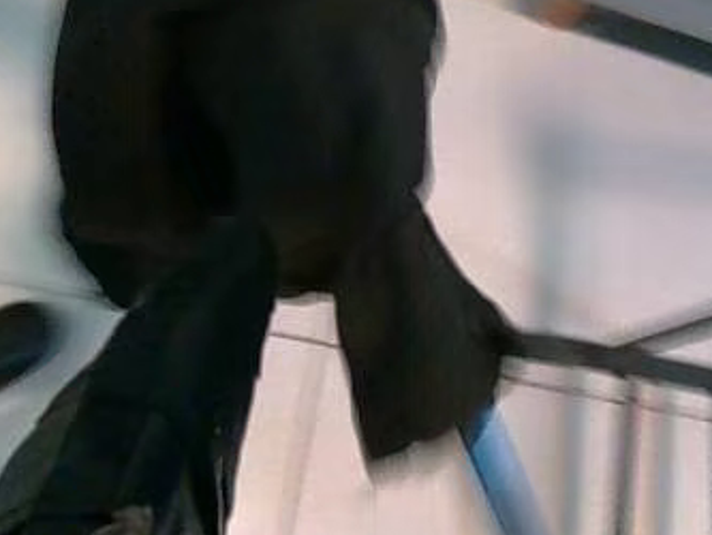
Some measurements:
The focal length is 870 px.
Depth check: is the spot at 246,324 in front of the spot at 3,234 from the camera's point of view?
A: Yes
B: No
A

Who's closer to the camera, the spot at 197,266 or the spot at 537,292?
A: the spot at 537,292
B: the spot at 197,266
B

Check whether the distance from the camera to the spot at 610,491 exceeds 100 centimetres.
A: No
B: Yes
A

